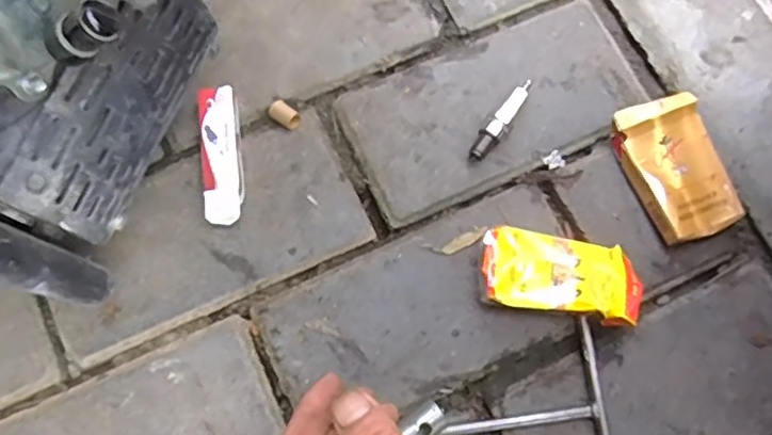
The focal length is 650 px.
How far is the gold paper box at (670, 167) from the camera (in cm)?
49.8
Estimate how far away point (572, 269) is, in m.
0.45
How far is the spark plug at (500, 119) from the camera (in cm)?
50.5
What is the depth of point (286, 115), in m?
0.50
